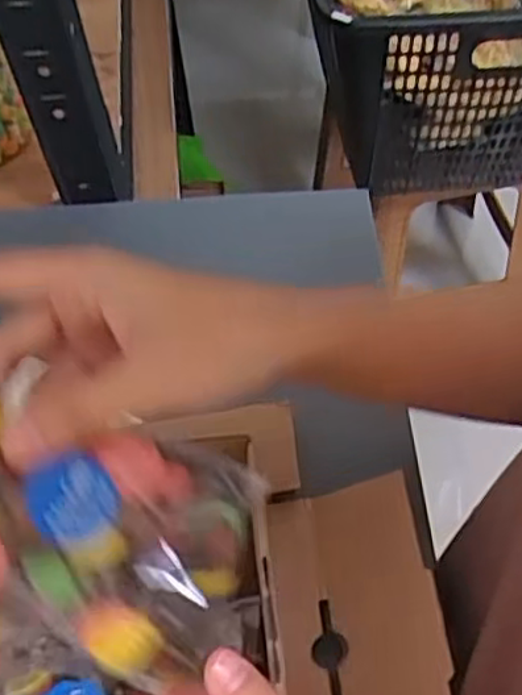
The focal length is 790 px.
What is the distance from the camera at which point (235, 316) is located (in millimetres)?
290

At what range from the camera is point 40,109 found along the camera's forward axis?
1.645 feet

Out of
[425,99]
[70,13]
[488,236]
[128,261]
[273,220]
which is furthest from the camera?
[488,236]

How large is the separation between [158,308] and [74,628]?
0.353 feet

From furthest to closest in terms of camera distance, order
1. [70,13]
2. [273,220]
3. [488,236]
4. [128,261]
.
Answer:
[488,236] > [273,220] > [70,13] > [128,261]

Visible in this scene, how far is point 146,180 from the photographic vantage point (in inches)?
50.28

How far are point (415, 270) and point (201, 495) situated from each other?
147.1 centimetres

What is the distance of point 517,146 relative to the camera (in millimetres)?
1003

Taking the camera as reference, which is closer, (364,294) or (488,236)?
(364,294)

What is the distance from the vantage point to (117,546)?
26.7 cm

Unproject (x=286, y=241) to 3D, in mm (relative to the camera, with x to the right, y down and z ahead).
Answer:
(19, -73, 557)

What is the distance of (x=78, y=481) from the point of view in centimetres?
26.7

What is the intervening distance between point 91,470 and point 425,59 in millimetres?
725

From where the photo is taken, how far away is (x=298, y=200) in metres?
0.54

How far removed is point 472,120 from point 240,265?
0.51 meters

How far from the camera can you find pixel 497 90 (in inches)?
35.60

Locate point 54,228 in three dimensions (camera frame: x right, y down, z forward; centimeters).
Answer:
(-13.3, -7.8, 55.4)

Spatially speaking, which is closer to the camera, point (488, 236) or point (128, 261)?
point (128, 261)

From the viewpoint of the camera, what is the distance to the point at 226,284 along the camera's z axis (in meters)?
0.30

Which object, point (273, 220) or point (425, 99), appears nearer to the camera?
point (273, 220)

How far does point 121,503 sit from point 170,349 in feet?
0.18

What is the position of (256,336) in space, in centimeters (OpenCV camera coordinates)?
(-0.1, -0.4, 28.9)
